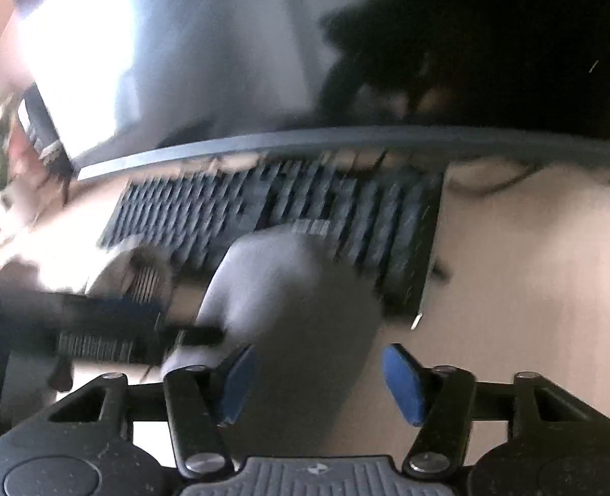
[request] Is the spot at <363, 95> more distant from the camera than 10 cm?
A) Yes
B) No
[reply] A)
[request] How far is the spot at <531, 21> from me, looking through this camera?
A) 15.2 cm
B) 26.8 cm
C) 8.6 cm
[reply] A)
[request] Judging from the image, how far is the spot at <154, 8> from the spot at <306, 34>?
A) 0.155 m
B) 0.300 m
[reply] A)
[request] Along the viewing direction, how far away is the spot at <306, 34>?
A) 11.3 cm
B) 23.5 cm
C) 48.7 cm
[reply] B)
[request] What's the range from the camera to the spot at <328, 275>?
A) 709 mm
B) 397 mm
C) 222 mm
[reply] C)
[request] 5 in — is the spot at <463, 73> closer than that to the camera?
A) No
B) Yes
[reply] A)
